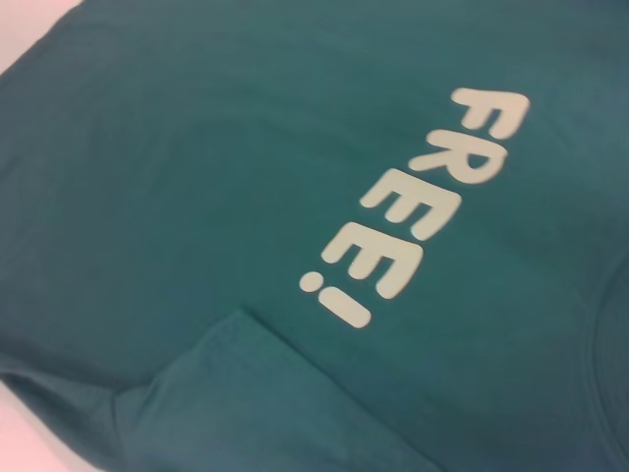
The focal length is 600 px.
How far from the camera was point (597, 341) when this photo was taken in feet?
0.870

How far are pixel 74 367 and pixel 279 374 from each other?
13.9cm

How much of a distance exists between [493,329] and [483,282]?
0.026 m

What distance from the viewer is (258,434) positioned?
11.59 inches

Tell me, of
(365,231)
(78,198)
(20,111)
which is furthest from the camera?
(20,111)

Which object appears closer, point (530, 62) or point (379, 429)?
point (379, 429)

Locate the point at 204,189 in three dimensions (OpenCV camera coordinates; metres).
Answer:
(-0.071, -0.035, 0.414)

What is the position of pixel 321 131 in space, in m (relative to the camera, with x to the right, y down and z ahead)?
(0.009, -0.073, 0.404)

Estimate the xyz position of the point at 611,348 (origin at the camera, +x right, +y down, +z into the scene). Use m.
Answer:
(0.131, 0.047, 0.261)

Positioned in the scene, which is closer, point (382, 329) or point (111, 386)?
point (382, 329)

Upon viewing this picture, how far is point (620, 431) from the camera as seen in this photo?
24.3 cm

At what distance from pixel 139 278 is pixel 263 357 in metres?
0.115

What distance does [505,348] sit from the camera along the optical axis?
278 mm

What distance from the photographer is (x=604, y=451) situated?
0.241m

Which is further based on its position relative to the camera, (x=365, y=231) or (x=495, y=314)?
(x=365, y=231)

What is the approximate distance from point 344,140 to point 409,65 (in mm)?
72

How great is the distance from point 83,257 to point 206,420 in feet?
0.560

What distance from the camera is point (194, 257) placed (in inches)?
15.02

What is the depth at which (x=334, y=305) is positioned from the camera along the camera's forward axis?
1.058 feet

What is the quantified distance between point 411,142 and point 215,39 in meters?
0.232

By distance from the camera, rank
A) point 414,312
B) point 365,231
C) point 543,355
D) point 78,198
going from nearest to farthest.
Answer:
point 543,355
point 414,312
point 365,231
point 78,198

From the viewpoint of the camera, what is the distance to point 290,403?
0.299 m

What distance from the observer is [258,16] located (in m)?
0.513
